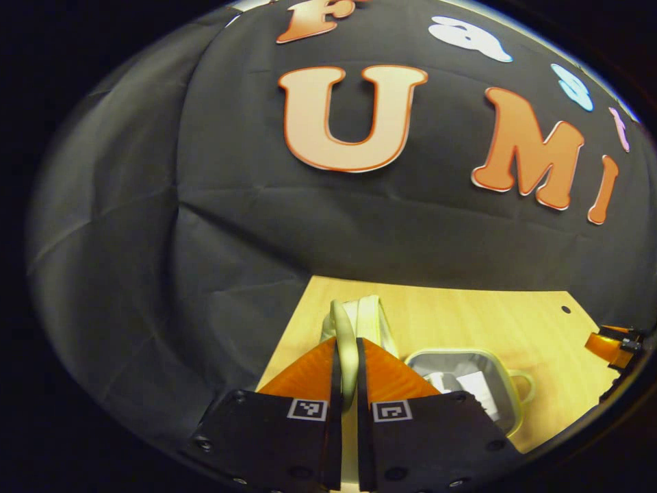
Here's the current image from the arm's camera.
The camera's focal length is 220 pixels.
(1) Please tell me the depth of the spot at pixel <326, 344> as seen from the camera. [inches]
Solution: 5.0 in
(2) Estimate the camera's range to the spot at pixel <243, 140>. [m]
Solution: 0.494 m
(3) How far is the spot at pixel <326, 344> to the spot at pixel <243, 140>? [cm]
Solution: 58.6 cm
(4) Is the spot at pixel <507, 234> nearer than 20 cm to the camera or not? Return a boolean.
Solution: false
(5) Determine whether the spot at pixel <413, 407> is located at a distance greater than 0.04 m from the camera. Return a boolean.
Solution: true
